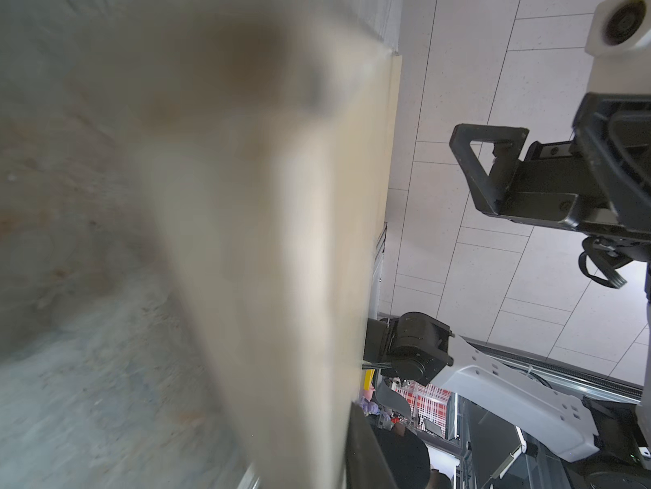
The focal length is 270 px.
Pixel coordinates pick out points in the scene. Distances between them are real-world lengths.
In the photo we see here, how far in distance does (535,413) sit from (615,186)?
306 millimetres

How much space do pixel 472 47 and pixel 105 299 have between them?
57.9 centimetres

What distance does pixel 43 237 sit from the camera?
80 millimetres

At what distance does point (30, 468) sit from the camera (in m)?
0.085

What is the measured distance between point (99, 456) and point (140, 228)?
0.086 meters

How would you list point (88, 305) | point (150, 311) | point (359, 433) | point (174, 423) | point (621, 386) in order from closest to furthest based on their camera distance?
1. point (359, 433)
2. point (88, 305)
3. point (150, 311)
4. point (174, 423)
5. point (621, 386)

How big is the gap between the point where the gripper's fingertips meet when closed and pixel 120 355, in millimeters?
83

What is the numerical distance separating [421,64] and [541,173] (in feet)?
1.166

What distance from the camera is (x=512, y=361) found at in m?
0.702

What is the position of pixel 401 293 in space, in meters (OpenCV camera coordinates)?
(0.210, 0.129, 0.750)

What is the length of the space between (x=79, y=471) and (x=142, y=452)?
0.027m

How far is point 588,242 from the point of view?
9.39 inches

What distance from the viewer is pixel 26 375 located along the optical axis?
81mm

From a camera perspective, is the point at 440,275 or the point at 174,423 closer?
the point at 174,423

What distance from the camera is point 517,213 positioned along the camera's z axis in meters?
0.231

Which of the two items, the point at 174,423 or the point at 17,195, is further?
the point at 174,423

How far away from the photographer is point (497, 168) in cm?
24.3

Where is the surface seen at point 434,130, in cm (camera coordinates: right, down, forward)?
(21.2, -20.5, 53.6)

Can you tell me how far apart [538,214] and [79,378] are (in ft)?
0.962

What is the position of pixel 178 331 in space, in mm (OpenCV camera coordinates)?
(-71, 40, 131)

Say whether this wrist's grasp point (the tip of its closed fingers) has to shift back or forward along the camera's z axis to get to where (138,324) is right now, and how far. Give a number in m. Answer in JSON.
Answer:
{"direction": "forward", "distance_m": 0.018}

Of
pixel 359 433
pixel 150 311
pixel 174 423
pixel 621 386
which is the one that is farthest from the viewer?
pixel 621 386

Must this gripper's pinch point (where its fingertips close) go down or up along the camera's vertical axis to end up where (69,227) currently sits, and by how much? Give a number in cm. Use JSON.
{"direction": "up", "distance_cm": 5.9}

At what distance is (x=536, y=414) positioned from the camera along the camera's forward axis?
333 mm

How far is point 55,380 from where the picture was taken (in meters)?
0.088

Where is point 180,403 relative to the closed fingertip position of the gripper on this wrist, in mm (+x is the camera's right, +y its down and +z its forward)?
(-76, 24, 47)

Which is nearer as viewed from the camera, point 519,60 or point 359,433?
point 359,433
